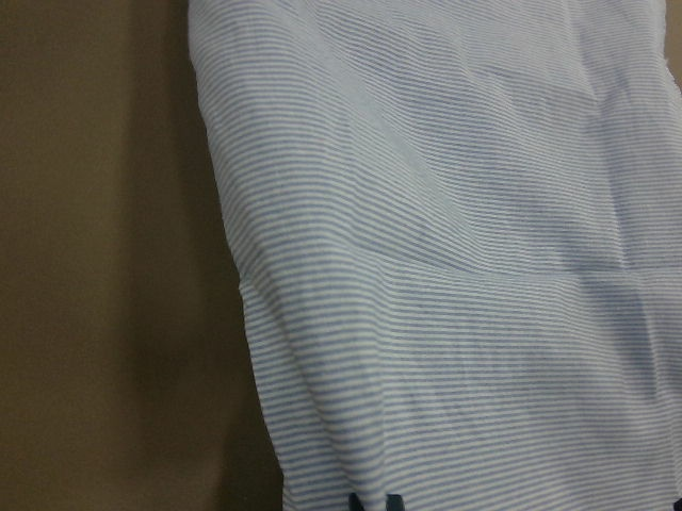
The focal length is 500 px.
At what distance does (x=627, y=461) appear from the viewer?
0.793ft

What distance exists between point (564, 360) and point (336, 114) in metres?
0.157

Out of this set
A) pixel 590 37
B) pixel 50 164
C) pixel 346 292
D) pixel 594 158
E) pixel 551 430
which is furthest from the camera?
pixel 590 37

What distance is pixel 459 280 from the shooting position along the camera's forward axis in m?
0.218

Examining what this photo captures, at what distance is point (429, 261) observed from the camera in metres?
0.209

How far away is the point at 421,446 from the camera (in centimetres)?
18.5

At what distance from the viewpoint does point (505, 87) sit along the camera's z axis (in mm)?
278

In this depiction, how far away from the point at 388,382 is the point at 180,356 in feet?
0.252

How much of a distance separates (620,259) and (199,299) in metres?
0.228

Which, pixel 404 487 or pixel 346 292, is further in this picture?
pixel 404 487

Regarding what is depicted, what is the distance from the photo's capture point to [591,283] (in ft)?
0.876

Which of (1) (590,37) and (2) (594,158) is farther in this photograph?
(1) (590,37)

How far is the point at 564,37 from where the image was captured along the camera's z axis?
0.319m

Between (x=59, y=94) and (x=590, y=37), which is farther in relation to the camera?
(x=590, y=37)

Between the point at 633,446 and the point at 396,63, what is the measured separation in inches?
8.81

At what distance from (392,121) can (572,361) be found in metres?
0.142

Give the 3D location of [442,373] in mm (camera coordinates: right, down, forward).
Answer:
(41, 46, 200)

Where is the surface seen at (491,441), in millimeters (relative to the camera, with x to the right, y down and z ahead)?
(62, 75, 203)

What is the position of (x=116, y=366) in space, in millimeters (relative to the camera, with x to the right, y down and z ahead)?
(-77, 37, 169)

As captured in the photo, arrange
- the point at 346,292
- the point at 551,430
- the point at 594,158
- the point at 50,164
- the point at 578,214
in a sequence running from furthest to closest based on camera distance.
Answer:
the point at 594,158 → the point at 578,214 → the point at 551,430 → the point at 50,164 → the point at 346,292

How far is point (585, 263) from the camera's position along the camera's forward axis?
26.9 cm

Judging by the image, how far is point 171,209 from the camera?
189 mm

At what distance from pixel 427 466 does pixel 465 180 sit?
0.452 ft
